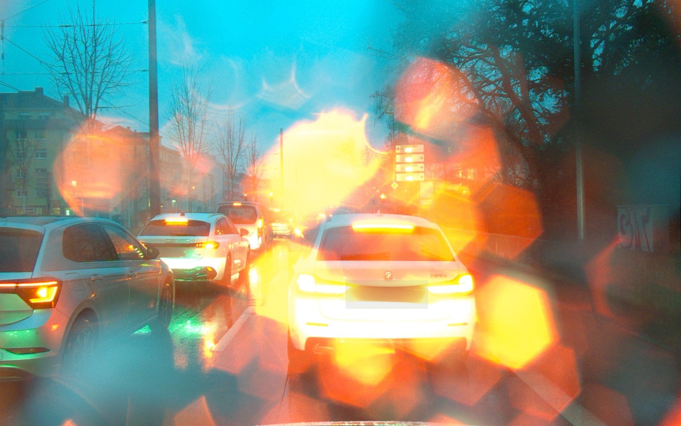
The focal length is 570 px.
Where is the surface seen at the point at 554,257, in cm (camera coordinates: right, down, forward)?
(442, 97, 1215)

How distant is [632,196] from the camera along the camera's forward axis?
1324 cm

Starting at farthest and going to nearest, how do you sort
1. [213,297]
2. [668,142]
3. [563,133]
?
1. [563,133]
2. [213,297]
3. [668,142]

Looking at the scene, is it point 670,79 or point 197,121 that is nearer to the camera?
point 670,79

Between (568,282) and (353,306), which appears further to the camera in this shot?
(568,282)

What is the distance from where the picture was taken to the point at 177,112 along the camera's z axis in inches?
956

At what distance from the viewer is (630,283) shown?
9113mm

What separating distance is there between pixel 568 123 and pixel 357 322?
450 inches

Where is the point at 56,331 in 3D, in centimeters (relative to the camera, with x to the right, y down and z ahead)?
(-223, 89, 440)

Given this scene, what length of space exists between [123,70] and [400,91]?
17.7 meters

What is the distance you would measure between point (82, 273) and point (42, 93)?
10.1 metres

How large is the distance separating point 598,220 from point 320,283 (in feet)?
36.3

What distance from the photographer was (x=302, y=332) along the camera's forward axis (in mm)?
4928

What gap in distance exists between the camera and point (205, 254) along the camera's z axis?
10456 millimetres

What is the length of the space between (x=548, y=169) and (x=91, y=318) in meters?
13.3

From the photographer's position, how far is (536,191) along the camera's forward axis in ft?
59.1

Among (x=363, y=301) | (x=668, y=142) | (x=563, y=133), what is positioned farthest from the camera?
(x=563, y=133)

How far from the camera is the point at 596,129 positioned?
13.4m

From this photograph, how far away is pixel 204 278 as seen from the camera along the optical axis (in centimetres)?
1039

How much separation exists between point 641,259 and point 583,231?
354 cm

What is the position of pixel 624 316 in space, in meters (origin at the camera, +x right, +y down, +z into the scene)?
(4.51, 1.65, 9.28)

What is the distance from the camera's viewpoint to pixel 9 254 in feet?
14.2

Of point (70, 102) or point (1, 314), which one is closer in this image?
point (1, 314)
